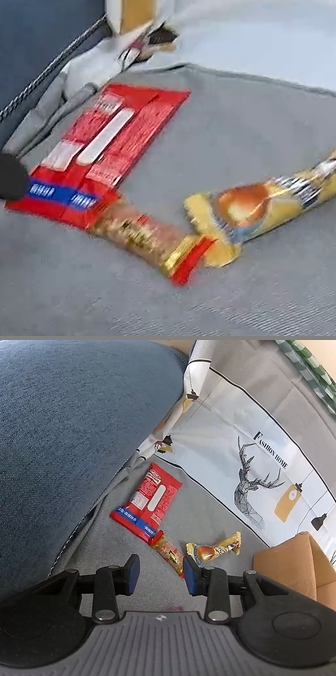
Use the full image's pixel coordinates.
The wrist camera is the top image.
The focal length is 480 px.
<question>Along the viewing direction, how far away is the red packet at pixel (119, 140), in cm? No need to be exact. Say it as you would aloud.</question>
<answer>Thirty-one centimetres.</answer>
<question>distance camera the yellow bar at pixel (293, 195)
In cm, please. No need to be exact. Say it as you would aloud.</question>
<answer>Twenty-four centimetres.</answer>
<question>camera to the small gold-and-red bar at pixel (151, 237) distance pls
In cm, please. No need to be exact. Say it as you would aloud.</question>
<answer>Twenty-four centimetres.</answer>
